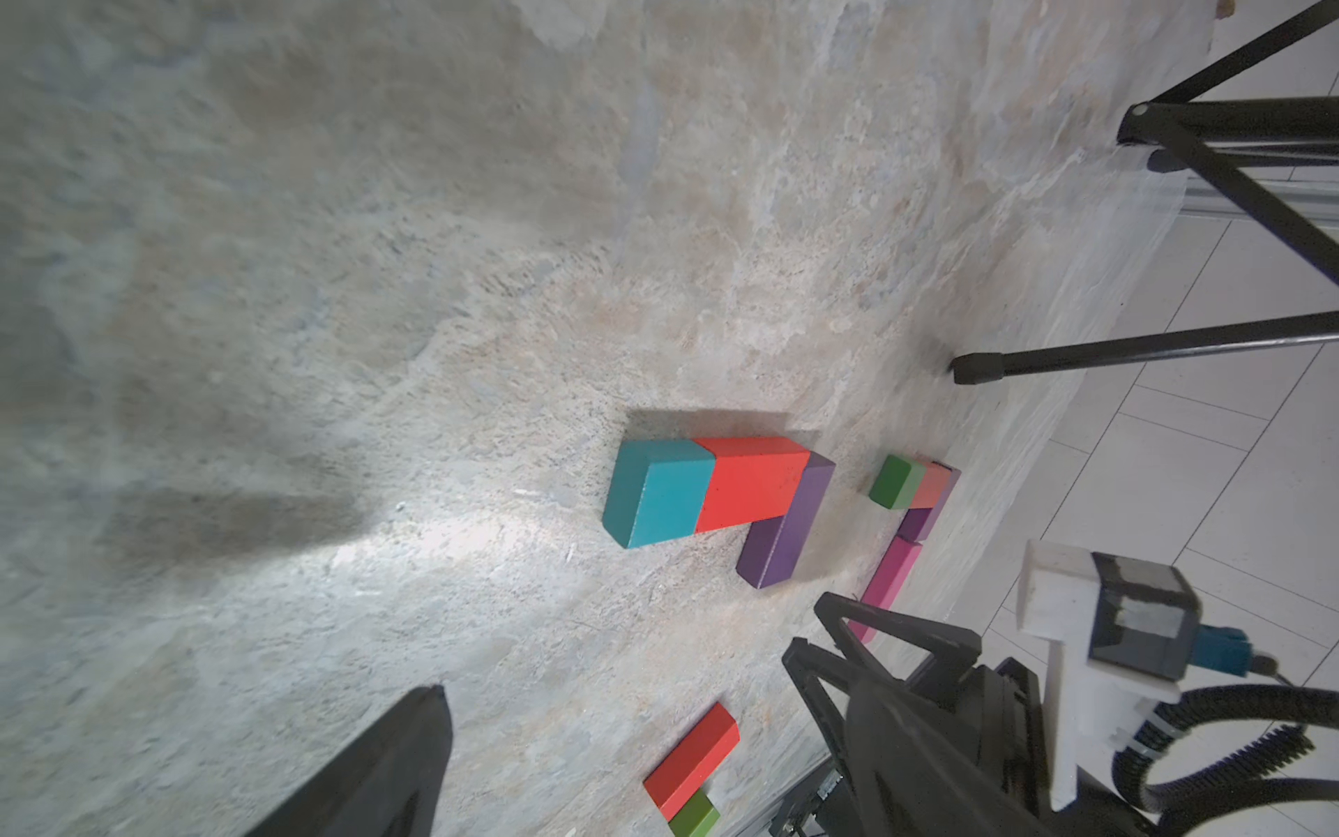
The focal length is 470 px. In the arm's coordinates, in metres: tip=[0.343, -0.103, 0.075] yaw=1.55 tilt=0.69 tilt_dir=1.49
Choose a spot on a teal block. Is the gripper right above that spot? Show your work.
Teal block: at (662, 472)
Spot straight below the gripper: (519, 543)
Error right in the picture ≈ 0.041 m
Error up in the picture ≈ 0.014 m
Picture right, in the arm's axes = (cos(yaw), sin(yaw)) = (cos(1.55), sin(1.55)) = (0.021, 1.000)
Picture up, in the arm's axes = (-sin(yaw), cos(yaw)) = (-1.000, 0.021)
Move = error right × picture right + error up × picture up = 0.041 × (0.021, 1.000) + 0.014 × (-1.000, 0.021) = (-0.013, 0.041) m
New position = tip + move = (0.343, -0.103) + (-0.013, 0.041) = (0.330, -0.062) m
Length of the move = √((-0.013)² + 0.041²) = 0.043 m
Lined up (within 0.02 m)? 0.043 ≥ 0.02, so no
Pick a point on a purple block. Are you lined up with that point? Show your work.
Purple block: at (774, 545)
Spot straight below the gripper: (519, 543)
Error right in the picture ≈ 0.106 m
Error up in the picture ≈ -0.049 m
Picture right, in the arm's axes = (cos(yaw), sin(yaw)) = (cos(1.55), sin(1.55)) = (0.021, 1.000)
Picture up, in the arm's axes = (-sin(yaw), cos(yaw)) = (-1.000, 0.021)
Move = error right × picture right + error up × picture up = 0.106 × (0.021, 1.000) + (-0.049) × (-1.000, 0.021) = (0.051, 0.105) m
New position = tip + move = (0.343, -0.103) + (0.051, 0.105) = (0.394, 0.002) m
Length of the move = √(0.051² + 0.105²) = 0.117 m
Lined up (within 0.02 m)? 0.117 ≥ 0.02, so no
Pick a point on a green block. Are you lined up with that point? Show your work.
Green block: at (904, 472)
Spot straight below the gripper: (519, 543)
Error right in the picture ≈ 0.233 m
Error up in the picture ≈ -0.064 m, after correcting for the viewing angle (in raw pixels, the point is above the landing spot)
Picture right, in the arm's axes = (cos(yaw), sin(yaw)) = (cos(1.55), sin(1.55)) = (0.021, 1.000)
Picture up, in the arm's axes = (-sin(yaw), cos(yaw)) = (-1.000, 0.021)
Move = error right × picture right + error up × picture up = 0.233 × (0.021, 1.000) + (-0.064) × (-1.000, 0.021) = (0.069, 0.232) m
New position = tip + move = (0.343, -0.103) + (0.069, 0.232) = (0.412, 0.129) m
Length of the move = √(0.069² + 0.232²) = 0.242 m
Lined up (within 0.02 m)? 0.242 ≥ 0.02, so no
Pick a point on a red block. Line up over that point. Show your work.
Red block: at (704, 748)
Spot straight below the gripper: (519, 543)
Error right in the picture ≈ 0.080 m
Error up in the picture ≈ -0.176 m
Picture right, in the arm's axes = (cos(yaw), sin(yaw)) = (cos(1.55), sin(1.55)) = (0.021, 1.000)
Picture up, in the arm's axes = (-sin(yaw), cos(yaw)) = (-1.000, 0.021)
Move = error right × picture right + error up × picture up = 0.080 × (0.021, 1.000) + (-0.176) × (-1.000, 0.021) = (0.178, 0.076) m
New position = tip + move = (0.343, -0.103) + (0.178, 0.076) = (0.521, -0.027) m
Length of the move = √(0.178² + 0.076²) = 0.194 m
Lined up to begin with (within 0.02 m)? 0.194 ≥ 0.02, so no
